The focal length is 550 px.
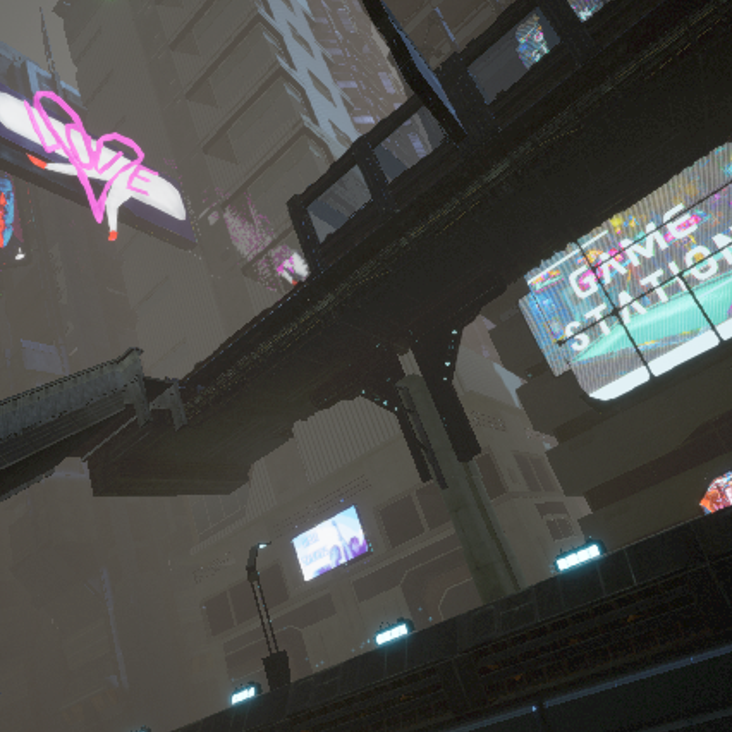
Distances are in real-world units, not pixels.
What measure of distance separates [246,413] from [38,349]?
132ft

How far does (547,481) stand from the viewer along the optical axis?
33.3 meters

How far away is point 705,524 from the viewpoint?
10080 millimetres

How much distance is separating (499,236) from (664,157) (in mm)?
4951

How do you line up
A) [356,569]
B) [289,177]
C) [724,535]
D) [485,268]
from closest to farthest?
[724,535], [485,268], [356,569], [289,177]

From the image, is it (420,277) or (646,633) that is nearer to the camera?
(646,633)

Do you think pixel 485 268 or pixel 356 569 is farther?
pixel 356 569

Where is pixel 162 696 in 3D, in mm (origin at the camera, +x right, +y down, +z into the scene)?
(-14557, 24039, 39321)

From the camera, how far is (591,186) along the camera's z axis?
15.2 metres

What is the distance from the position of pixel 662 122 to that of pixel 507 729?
48.6 feet

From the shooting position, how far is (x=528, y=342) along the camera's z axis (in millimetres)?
23137

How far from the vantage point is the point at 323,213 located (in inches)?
779

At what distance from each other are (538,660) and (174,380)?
1469 cm

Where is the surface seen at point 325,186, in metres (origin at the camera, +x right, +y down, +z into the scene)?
(-1.07, -5.27, 17.49)

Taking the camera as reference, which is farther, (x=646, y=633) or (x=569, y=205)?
(x=569, y=205)

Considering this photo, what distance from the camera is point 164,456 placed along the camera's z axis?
21.2 metres

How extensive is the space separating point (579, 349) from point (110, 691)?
4108cm

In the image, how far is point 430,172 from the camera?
15.3m

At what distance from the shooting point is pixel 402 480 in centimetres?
3046

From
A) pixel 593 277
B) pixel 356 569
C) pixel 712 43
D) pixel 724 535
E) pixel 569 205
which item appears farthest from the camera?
pixel 356 569

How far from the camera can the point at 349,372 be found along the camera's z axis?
1946 centimetres

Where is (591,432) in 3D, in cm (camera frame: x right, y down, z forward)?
(902, 265, 2074)

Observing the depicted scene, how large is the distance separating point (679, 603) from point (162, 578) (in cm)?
4352
